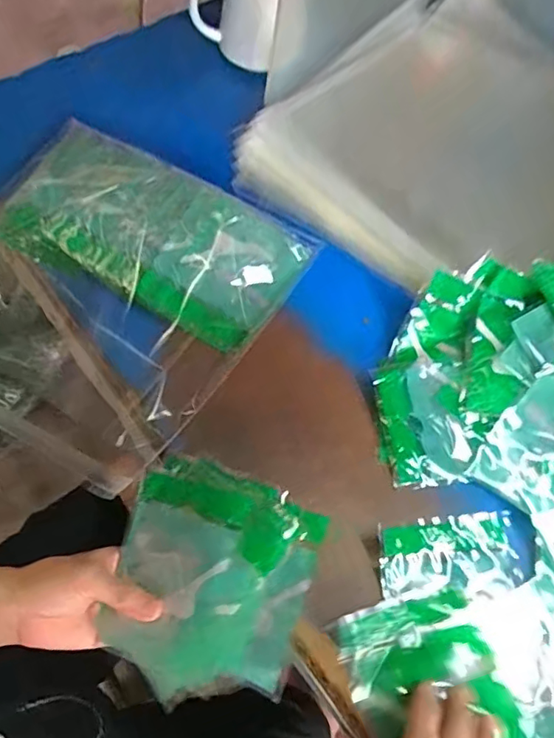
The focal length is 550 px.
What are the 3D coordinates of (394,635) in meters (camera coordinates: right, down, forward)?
(0.085, 0.196, 0.384)

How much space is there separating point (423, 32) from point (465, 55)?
5.6cm

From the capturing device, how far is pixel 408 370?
499 mm

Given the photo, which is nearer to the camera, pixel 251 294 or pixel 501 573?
pixel 501 573

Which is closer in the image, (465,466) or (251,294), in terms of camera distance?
(465,466)

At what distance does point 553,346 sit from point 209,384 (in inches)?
11.19

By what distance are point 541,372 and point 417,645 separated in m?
0.240

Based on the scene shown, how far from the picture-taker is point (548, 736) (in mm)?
360

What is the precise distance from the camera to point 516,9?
70.9 cm

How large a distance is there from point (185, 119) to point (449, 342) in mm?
429

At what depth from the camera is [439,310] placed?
1.711 feet

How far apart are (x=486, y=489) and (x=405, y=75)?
517mm

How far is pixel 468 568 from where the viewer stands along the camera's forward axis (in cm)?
42.2

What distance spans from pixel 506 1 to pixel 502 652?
2.225 ft

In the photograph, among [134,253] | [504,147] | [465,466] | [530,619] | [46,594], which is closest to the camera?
[46,594]

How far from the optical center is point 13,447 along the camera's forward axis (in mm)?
1199

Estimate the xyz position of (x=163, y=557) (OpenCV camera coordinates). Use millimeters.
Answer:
(-87, 145, 391)

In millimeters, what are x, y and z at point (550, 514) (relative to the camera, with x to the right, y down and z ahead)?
(214, 119, 448)

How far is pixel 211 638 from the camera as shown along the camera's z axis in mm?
368

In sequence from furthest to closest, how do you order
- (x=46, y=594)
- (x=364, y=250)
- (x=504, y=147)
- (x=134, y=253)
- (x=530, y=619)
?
(x=504, y=147) → (x=364, y=250) → (x=134, y=253) → (x=530, y=619) → (x=46, y=594)

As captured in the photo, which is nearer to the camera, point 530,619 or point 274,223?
point 530,619

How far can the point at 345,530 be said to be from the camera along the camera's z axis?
0.425 metres

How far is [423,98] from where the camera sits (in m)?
0.763
